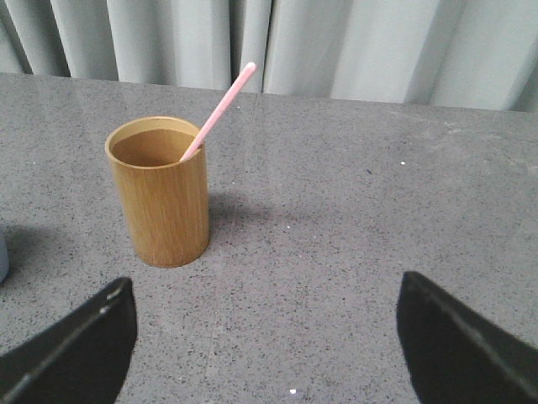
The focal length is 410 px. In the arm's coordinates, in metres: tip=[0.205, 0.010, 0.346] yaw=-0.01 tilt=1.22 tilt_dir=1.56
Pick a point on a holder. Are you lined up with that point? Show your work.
Holder: pixel (161, 203)
Going straight down, the gripper lands: below the picture
Error right in the picture ≈ -0.095 m
Error up in the picture ≈ 0.194 m
Picture right, in the arm's axes = (cos(yaw), sin(yaw)) = (cos(-0.01), sin(-0.01)) = (1.000, -0.010)
Picture up, in the arm's axes = (-sin(yaw), cos(yaw)) = (0.010, 1.000)
Move = error right × picture right + error up × picture up = -0.095 × (1.000, -0.010) + 0.194 × (0.010, 1.000) = (-0.093, 0.195) m
Target = tip + move = (0.205, 0.010) + (-0.093, 0.195) = (0.112, 0.205) m
Length of the move = √((-0.093)² + 0.195²) = 0.216 m
Lined up (within 0.02 m)? 0.216 ≥ 0.02, so no
